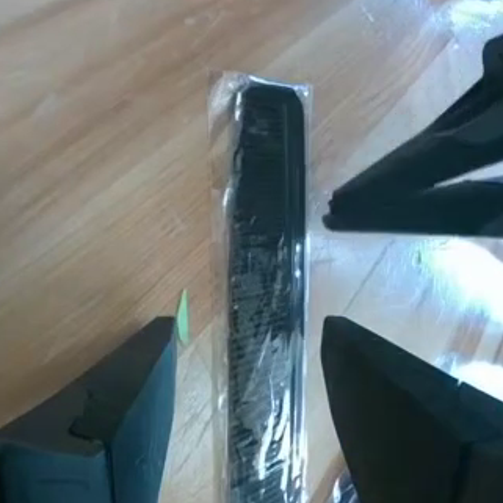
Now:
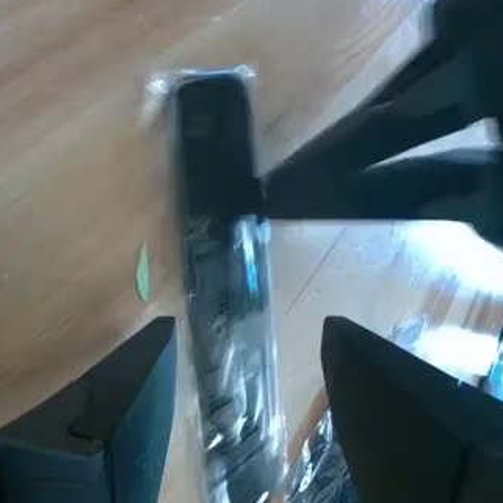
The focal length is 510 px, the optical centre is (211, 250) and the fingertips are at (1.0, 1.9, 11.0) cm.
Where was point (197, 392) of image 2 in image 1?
[229, 429]
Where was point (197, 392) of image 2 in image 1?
[229, 429]
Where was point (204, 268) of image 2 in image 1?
[244, 304]
